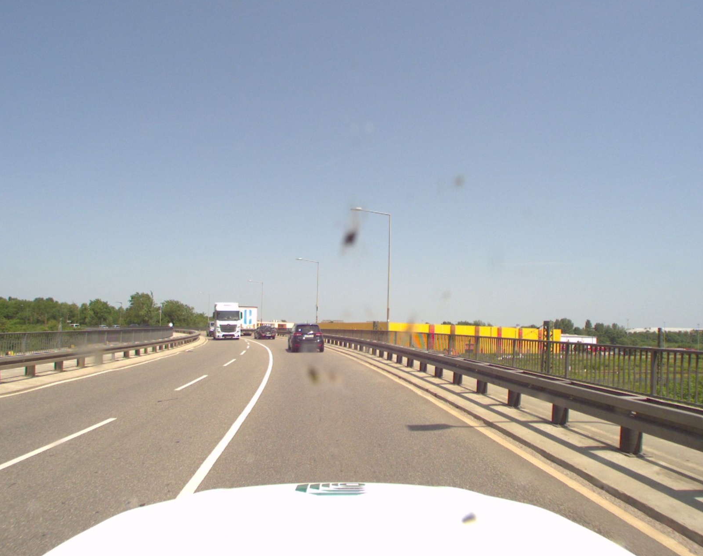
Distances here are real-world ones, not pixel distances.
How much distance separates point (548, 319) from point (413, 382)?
1716 cm

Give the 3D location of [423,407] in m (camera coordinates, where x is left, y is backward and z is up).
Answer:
(-1.26, -7.43, -2.26)

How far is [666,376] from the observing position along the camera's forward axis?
7532 millimetres

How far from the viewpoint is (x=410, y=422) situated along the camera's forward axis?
6414 mm

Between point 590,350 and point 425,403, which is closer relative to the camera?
point 425,403

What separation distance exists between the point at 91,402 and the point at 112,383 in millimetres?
2978

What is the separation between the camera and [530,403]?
752 centimetres

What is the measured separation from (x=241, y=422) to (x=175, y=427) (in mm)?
960

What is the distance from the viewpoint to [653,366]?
7.97m

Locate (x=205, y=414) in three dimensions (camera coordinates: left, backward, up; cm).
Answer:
(247, -687, -224)

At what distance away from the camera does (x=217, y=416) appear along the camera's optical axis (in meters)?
6.62

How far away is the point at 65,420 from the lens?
6.38 m

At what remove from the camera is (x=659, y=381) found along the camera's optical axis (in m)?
7.76

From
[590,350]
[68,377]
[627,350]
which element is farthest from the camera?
[68,377]

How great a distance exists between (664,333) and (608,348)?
228ft

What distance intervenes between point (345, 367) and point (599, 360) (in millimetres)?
7733

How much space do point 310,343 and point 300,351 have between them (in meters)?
0.79

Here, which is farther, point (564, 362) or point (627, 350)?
point (564, 362)

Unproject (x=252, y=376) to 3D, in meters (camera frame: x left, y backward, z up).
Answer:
(2.90, -12.01, -2.79)

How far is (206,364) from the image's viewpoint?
1564 cm

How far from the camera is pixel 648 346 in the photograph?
807cm

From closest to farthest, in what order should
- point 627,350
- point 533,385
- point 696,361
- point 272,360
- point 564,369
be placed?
point 533,385 < point 696,361 < point 627,350 < point 564,369 < point 272,360

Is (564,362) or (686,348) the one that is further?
(564,362)
